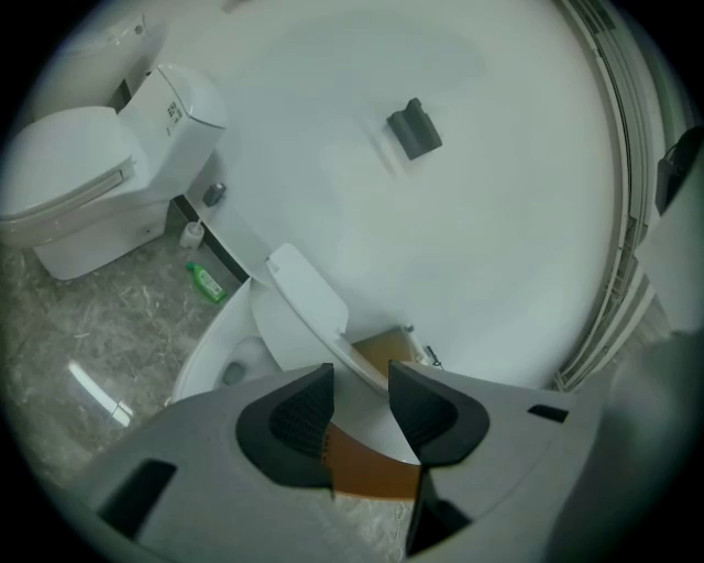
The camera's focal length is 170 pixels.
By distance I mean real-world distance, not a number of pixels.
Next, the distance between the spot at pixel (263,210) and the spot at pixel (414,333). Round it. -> ~94 cm
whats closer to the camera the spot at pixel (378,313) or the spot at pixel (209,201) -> The spot at pixel (209,201)
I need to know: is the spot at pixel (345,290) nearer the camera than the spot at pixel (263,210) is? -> No
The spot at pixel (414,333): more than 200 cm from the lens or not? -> No
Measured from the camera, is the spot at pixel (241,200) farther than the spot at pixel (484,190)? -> Yes
